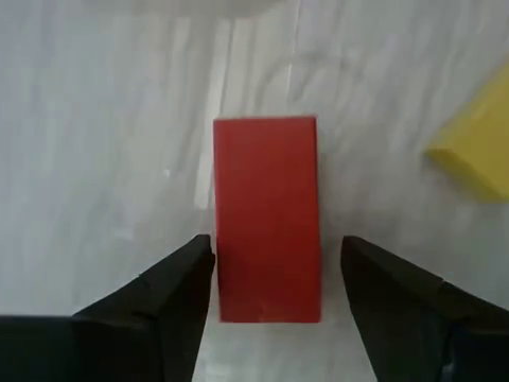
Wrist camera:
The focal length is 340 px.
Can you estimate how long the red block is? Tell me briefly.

In the real world, the longest dimension of the red block is about 5.8 cm.

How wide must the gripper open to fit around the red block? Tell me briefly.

To fit around the red block, the fingers should spread 2.9 cm.

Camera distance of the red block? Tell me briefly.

From the viewpoint of this photo, the red block is 9.7 cm away.

